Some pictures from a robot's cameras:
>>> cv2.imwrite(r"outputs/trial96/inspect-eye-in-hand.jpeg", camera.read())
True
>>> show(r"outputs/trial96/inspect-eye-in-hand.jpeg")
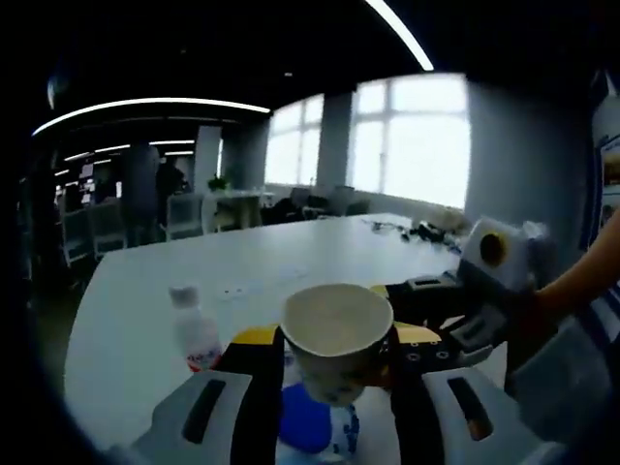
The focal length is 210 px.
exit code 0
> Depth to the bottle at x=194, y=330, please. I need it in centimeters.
Approx. 16 cm
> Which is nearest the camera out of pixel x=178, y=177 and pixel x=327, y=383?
Pixel x=327, y=383
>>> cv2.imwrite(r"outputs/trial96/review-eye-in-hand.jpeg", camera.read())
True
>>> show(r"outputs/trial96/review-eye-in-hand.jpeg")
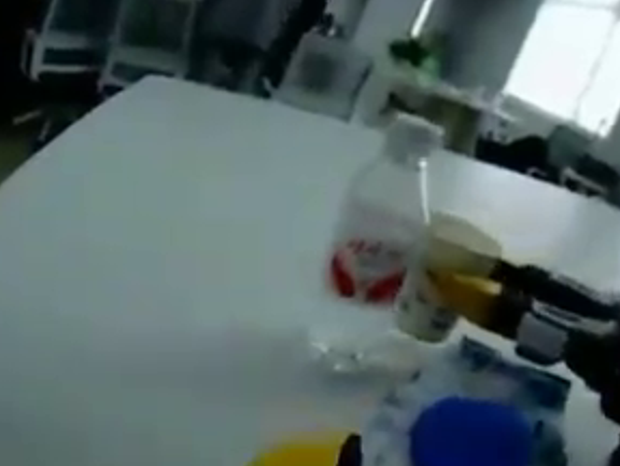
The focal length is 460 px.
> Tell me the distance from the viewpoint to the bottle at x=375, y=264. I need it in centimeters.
Approx. 27 cm
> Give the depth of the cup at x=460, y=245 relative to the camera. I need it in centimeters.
Approx. 29 cm
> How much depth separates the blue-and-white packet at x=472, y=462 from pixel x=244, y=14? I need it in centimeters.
Approx. 166 cm
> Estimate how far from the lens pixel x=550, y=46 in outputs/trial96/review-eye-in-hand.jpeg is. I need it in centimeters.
Approx. 367 cm
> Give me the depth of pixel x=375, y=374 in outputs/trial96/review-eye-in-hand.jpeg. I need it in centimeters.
Approx. 32 cm
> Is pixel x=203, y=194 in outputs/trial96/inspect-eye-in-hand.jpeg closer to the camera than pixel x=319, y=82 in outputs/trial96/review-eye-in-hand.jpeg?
Yes
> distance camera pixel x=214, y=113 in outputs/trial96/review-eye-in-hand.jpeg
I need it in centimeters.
Approx. 82 cm
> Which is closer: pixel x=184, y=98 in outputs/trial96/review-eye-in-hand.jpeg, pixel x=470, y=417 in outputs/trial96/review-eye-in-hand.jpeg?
Pixel x=470, y=417 in outputs/trial96/review-eye-in-hand.jpeg
